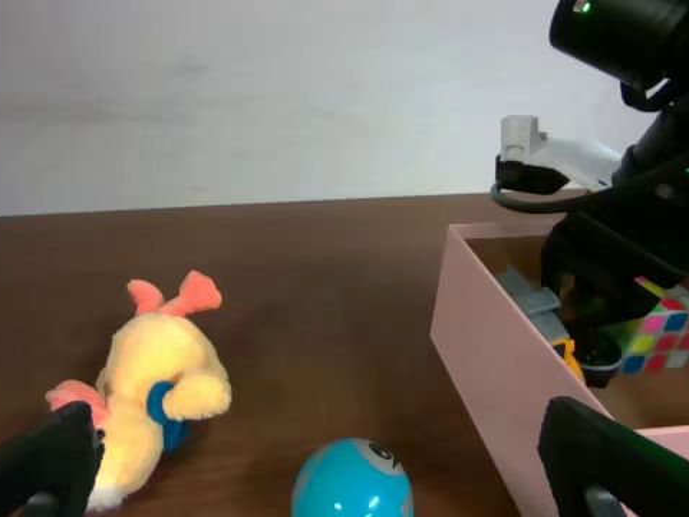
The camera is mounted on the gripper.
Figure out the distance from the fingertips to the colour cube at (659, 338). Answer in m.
Roughly 0.347 meters.

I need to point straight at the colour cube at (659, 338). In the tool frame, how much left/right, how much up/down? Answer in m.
Right 0.245 meters, then down 0.129 meters.

